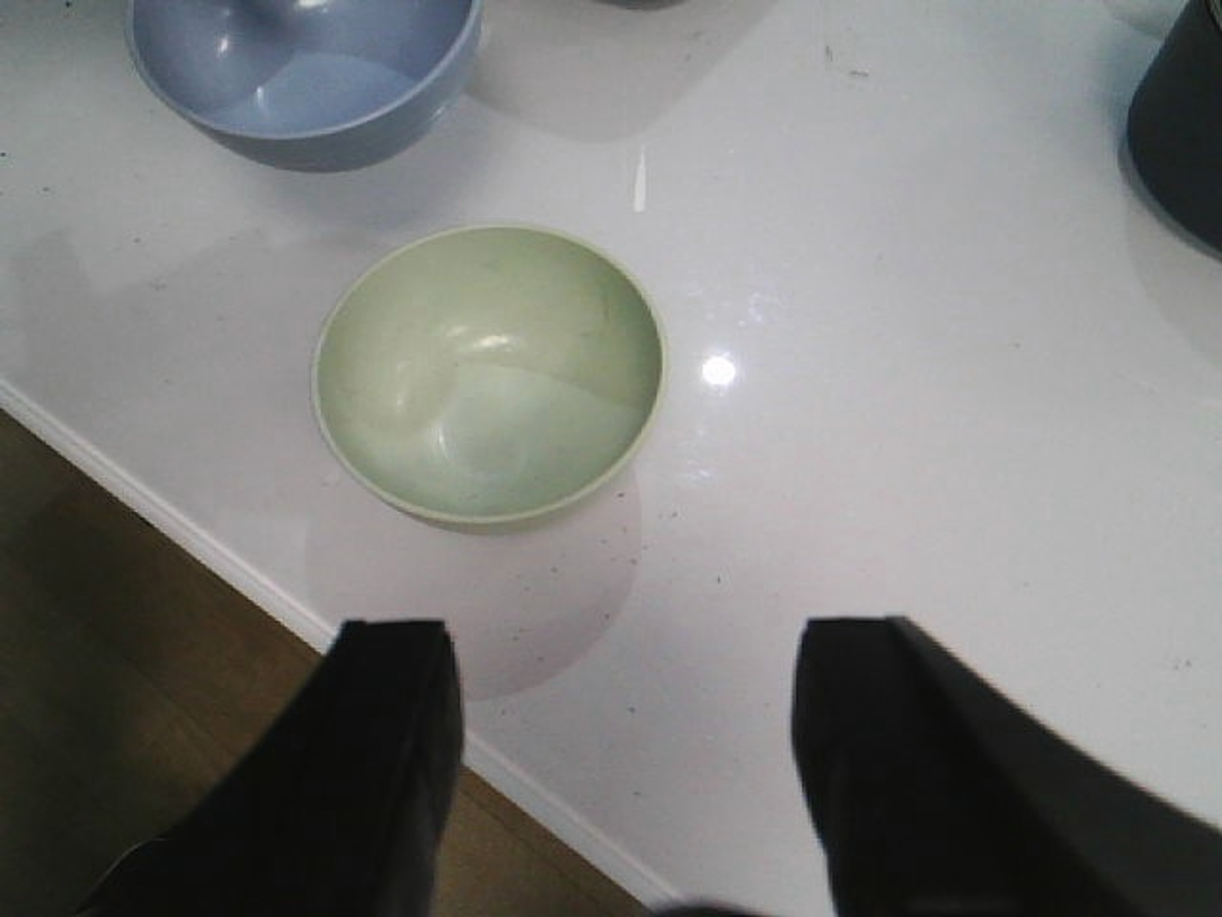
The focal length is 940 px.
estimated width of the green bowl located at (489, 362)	13 cm
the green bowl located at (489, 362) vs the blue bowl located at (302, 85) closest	The green bowl
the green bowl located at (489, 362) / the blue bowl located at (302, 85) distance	19 cm
